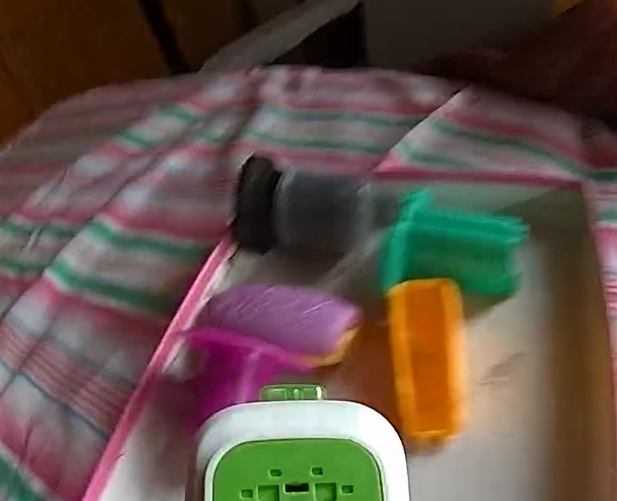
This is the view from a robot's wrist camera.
Taking depth into account, point column 124, row 43 and point column 338, row 397 are 115 centimetres apart.
Taking depth into account, point column 611, row 88 and point column 178, row 278 are 34 centimetres apart.
Taking depth into account, point column 598, row 134 and point column 417, row 218 are 22 centimetres apart.
Point column 338, row 397 is at a depth of 21 centimetres.
From where the picture was taken, point column 611, row 88 is about 33 centimetres away.
The range from the camera to point column 124, row 43 is 111 centimetres.
